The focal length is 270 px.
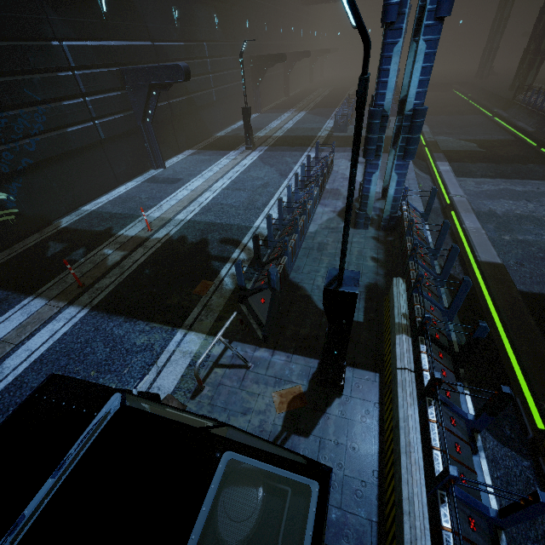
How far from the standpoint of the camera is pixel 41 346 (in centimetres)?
646

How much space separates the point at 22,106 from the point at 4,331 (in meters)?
8.70

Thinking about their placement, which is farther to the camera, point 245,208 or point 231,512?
point 245,208

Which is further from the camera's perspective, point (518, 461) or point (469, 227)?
point (469, 227)

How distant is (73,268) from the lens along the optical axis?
350 inches

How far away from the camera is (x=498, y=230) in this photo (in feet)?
35.8

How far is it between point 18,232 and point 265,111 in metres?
26.9

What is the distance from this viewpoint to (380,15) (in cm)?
5800

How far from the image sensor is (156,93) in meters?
13.8

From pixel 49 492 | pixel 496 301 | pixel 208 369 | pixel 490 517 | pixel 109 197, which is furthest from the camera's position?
pixel 109 197

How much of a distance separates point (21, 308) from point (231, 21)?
89.5 feet

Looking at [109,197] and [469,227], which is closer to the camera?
[469,227]

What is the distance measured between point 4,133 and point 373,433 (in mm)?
14351

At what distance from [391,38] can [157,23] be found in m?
15.8

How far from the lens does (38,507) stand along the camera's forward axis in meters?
2.54

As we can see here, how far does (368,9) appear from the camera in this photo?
5797cm

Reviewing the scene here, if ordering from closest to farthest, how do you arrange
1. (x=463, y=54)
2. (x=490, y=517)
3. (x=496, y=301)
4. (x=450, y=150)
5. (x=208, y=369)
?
1. (x=490, y=517)
2. (x=208, y=369)
3. (x=496, y=301)
4. (x=450, y=150)
5. (x=463, y=54)

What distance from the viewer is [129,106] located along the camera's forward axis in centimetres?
1430

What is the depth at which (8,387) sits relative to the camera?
5.66 m

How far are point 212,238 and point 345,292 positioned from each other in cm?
707

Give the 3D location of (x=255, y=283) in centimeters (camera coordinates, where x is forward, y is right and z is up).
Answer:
(743, -48, -31)

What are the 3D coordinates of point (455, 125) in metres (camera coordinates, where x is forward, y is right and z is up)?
(24.28, 16.28, 13.09)

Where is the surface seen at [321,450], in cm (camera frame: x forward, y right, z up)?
(441, 79, -287)
